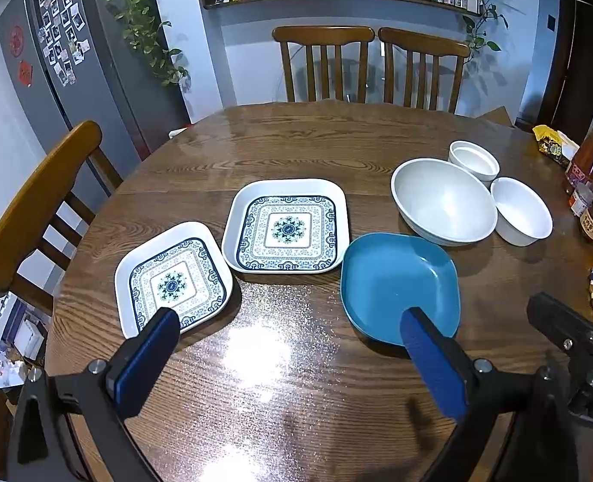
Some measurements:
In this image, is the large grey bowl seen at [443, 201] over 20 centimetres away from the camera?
Yes.

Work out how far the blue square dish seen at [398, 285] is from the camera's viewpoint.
Around 26.9 centimetres.

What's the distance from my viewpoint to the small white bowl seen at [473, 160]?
About 33.5 centimetres.

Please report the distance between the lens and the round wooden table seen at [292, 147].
That's 45.4 centimetres.

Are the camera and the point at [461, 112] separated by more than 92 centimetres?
Yes.

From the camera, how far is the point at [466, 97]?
111.1 centimetres or so.

